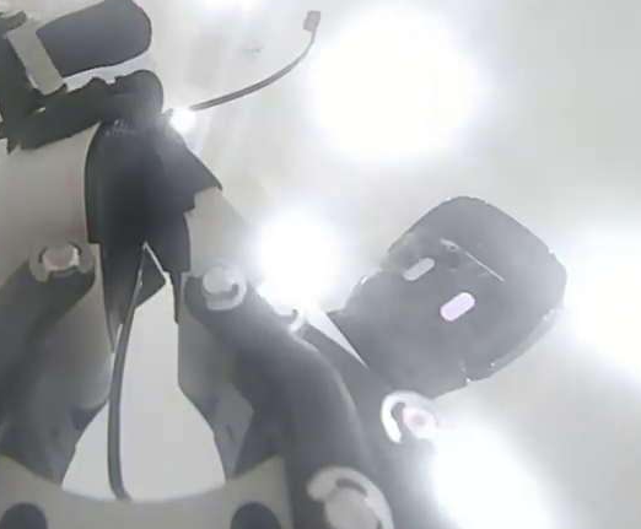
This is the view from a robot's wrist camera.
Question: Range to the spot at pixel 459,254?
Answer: 66.6 centimeters.

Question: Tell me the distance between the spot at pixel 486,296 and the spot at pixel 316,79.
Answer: 391.6 centimeters.

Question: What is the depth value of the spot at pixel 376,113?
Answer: 402.3 centimeters.

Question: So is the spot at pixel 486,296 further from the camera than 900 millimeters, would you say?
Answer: No.

